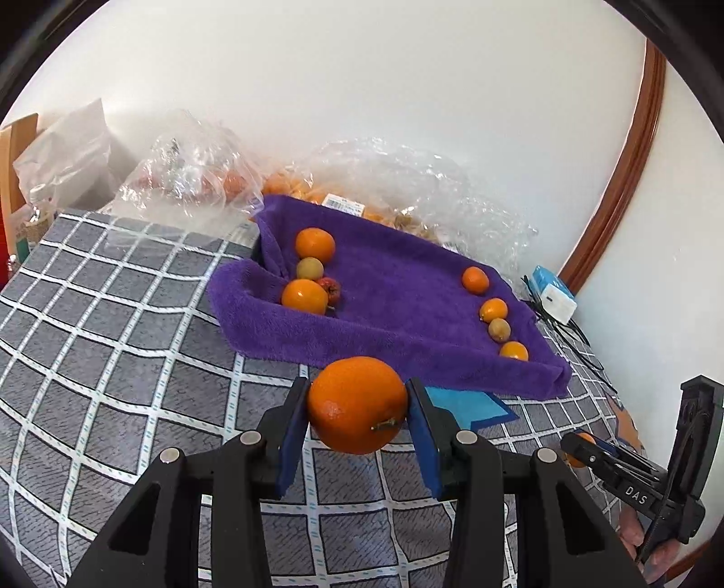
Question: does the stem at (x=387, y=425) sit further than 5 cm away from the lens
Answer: Yep.

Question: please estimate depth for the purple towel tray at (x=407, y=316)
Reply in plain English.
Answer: Estimated at 25.9 cm.

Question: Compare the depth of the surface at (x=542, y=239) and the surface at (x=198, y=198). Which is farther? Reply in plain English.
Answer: The surface at (x=542, y=239) is farther.

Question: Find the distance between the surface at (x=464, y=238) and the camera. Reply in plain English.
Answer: It's roughly 41.7 cm from the lens.

